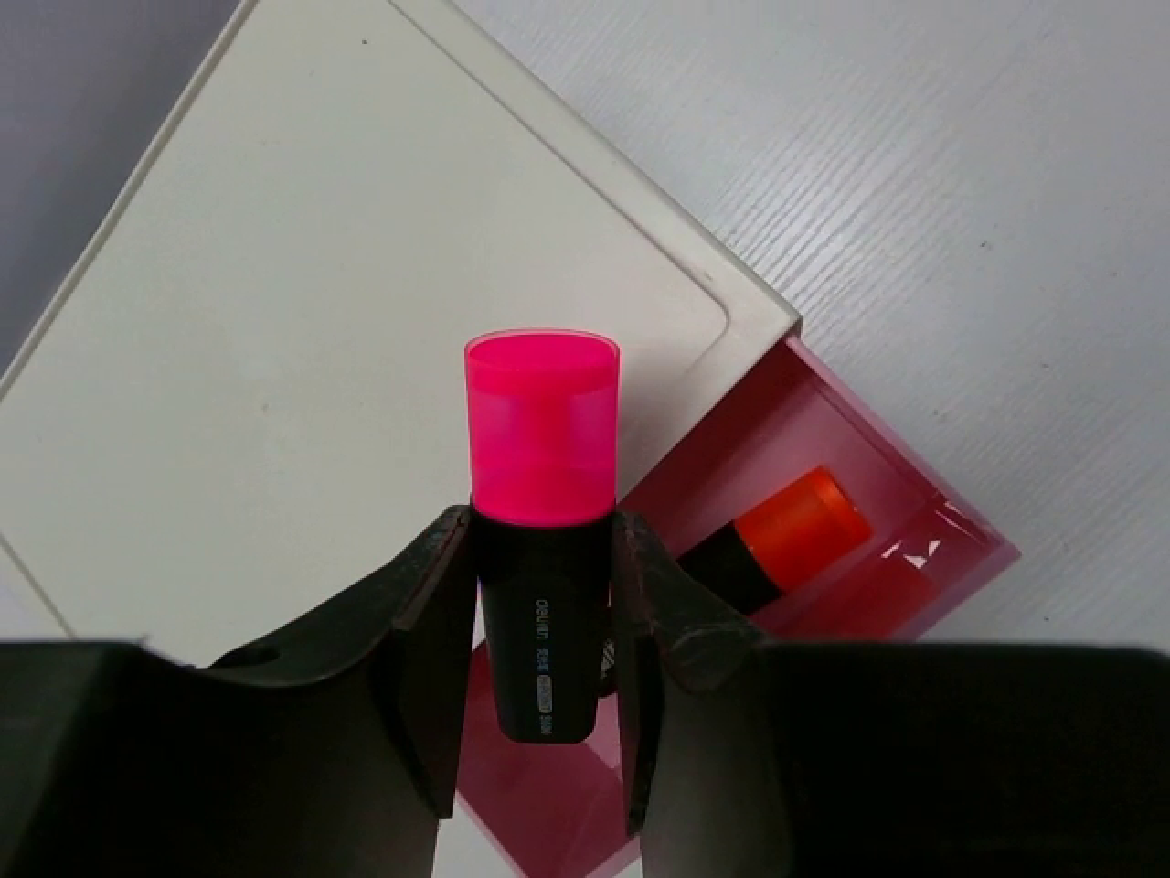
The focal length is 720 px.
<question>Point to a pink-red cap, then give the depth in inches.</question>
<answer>column 540, row 421, 4.9 inches</answer>
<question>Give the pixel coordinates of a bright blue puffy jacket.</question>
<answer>I can't spot any bright blue puffy jacket.</answer>
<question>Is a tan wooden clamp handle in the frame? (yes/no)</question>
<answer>no</answer>
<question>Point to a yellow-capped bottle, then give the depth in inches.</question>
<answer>The camera can't see the yellow-capped bottle from here.</answer>
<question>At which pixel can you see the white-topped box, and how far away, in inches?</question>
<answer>column 329, row 330, 7.6 inches</answer>
